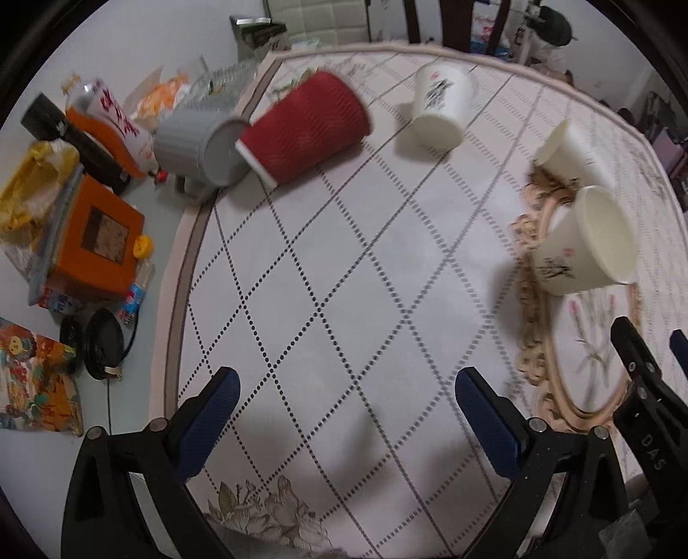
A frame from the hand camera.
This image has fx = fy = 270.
<question>Tell me how far into the scene the surface at (169, 142) sits, measured from the camera.</question>
<answer>0.193 meters, roughly.</answer>
<question>Order the surface at (152, 176) and the surface at (183, 413) by distance to the camera: which is closest?</question>
<answer>It looks like the surface at (183, 413) is nearer.</answer>
<question>Estimate how far the surface at (169, 142) lies from the surface at (271, 281) in the physical scene.</question>
<answer>0.187 meters or so.</answer>
<question>Order the surface at (502, 363) and the surface at (271, 281) by distance to the camera: which is closest?</question>
<answer>It's the surface at (502, 363).</answer>
<question>Say the depth of the surface at (321, 289).</question>
<answer>Roughly 0.210 meters.</answer>
<question>Could you estimate how far the surface at (306, 184) is from the camera?</question>
<answer>The surface at (306, 184) sits about 0.238 meters away.</answer>
<question>how far is the surface at (502, 363) from the surface at (306, 184) in real life</question>
<answer>My estimate is 0.236 meters.</answer>
